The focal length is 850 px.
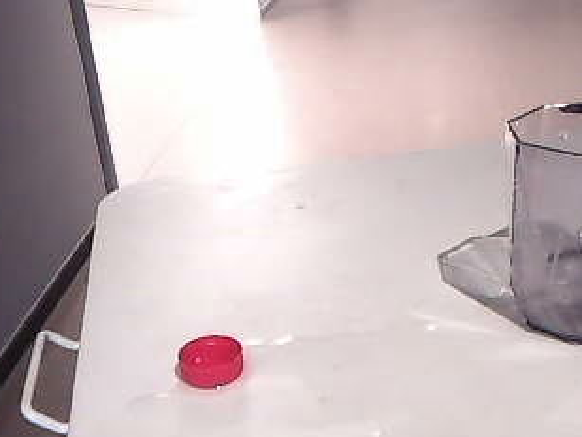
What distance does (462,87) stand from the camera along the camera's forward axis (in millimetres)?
3282

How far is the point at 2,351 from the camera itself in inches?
74.96

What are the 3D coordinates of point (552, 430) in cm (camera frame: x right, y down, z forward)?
(11.5, 9.3, 38.1)

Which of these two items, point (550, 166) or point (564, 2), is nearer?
point (550, 166)

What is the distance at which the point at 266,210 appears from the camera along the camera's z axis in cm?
63.9

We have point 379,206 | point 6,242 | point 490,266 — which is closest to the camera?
point 490,266

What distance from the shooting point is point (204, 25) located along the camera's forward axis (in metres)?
4.234

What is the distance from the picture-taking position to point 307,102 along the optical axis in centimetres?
327.5

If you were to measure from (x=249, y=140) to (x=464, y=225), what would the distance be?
242.5 centimetres

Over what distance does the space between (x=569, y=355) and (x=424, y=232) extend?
163mm

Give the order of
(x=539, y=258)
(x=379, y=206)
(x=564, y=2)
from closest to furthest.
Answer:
1. (x=539, y=258)
2. (x=379, y=206)
3. (x=564, y=2)

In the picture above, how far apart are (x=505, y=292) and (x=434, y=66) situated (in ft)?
10.410

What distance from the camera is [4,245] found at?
1914 mm

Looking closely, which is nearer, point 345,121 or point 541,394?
point 541,394

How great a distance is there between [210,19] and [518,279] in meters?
3.987

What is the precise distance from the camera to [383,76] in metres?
3.517

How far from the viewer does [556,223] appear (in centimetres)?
42.0

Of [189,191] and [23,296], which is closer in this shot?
[189,191]

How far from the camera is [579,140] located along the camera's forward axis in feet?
1.466

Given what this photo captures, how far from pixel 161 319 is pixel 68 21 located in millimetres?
1948

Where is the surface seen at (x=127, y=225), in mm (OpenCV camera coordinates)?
(-124, 5, 640)

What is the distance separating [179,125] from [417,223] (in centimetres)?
266.8

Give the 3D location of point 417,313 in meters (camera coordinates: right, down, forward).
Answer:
(0.071, 0.053, 0.481)
